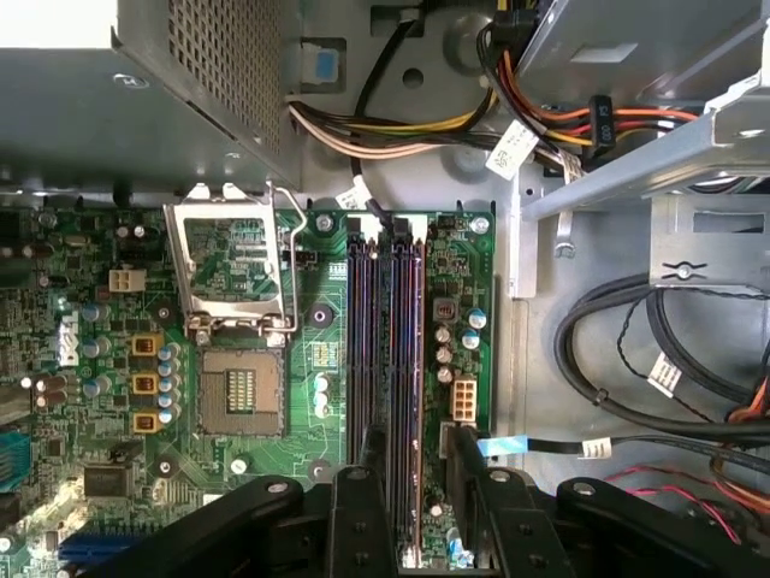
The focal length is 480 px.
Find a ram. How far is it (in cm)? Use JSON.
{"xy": [415, 326], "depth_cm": 21.3}
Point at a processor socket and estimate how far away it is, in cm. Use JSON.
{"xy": [242, 390], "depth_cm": 22.6}
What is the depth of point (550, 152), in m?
0.210
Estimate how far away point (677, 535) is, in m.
0.082
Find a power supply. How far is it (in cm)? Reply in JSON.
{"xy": [182, 84], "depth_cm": 10.3}
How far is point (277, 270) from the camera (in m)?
0.204
